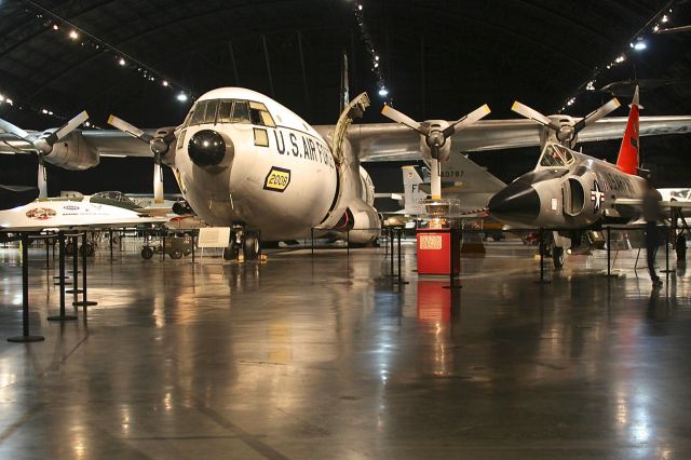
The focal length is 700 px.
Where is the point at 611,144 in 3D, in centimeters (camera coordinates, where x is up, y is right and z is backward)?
(631, 1958, -5156)

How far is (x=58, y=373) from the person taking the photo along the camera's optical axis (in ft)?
17.3

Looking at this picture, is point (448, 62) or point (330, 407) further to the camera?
point (448, 62)

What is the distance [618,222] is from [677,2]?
14.8 metres

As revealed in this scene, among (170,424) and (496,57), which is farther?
(496,57)

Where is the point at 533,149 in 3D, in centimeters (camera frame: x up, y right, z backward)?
(640, 1499, -5575)

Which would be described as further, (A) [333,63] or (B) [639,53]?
(A) [333,63]

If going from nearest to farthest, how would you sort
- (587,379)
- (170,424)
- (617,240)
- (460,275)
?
(170,424) < (587,379) < (460,275) < (617,240)

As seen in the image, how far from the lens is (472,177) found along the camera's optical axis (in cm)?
3073

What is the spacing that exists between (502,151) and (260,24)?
74.8 feet

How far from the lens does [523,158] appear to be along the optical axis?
5634 cm

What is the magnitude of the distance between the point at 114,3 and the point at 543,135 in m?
23.3

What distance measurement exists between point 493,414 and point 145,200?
4581 cm

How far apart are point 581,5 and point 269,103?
23.7 metres

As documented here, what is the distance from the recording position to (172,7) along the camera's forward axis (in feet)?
127

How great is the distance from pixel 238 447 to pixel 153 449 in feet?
1.38

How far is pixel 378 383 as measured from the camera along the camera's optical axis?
4.91 metres

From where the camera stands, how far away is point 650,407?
4227 millimetres

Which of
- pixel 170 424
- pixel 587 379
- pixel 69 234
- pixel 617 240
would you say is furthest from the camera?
pixel 617 240

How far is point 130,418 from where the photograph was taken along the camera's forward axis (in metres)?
4.07

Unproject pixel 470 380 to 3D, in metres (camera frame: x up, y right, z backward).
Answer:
(-1.08, 0.89, -5.01)

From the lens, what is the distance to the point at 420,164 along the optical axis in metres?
66.9

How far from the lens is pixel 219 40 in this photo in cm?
4653
